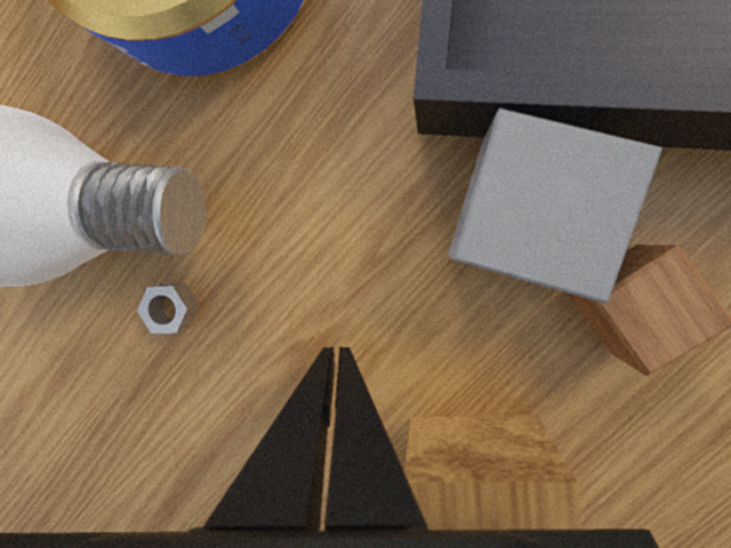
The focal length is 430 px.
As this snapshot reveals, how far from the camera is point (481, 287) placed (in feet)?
0.456

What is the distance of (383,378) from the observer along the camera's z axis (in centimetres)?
14.6

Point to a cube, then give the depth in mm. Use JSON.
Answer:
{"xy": [490, 474], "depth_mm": 106}

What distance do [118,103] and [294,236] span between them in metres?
0.080

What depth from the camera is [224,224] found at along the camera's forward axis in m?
0.151

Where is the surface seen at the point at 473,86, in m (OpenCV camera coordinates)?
(0.025, -0.044, 0.102)

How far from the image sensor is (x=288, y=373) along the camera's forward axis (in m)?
0.151

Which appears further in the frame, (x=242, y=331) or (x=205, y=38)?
(x=242, y=331)

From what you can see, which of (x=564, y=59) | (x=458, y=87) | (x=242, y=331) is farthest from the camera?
(x=242, y=331)

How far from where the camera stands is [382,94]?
13.9cm

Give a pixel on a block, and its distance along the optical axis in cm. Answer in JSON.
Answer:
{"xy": [553, 204], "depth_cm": 10.0}

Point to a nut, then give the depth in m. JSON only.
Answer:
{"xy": [158, 313], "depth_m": 0.153}

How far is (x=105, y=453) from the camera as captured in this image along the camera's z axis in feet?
0.540

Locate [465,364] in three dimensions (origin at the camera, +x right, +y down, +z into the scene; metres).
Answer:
(0.033, 0.030, 0.142)

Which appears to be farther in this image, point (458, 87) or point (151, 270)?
point (151, 270)

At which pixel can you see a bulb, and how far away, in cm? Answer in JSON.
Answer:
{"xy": [83, 203], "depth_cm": 11.5}

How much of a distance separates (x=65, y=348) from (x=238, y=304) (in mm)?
72

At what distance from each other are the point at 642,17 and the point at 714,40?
20 mm

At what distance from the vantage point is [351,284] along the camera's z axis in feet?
0.477

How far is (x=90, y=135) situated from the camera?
15.6cm
